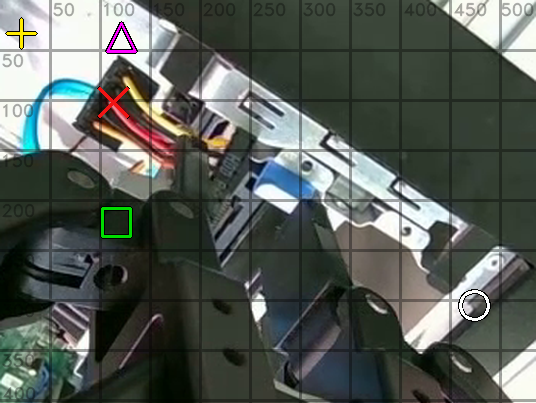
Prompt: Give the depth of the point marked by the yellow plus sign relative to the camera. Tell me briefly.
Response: Somewhere near 12.0 inches.

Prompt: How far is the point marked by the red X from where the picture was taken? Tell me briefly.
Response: Approximately 6.7 inches.

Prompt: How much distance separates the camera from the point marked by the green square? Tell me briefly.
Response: I'd estimate 4.5 inches.

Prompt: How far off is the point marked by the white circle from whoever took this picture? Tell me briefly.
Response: 7.1 inches or so.

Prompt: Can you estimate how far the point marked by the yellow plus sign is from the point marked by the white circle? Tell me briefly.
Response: It's about 9.9 inches.

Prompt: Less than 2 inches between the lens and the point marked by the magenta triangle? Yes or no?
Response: No.

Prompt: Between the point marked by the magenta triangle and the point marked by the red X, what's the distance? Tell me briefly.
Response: approx 1.1 inches

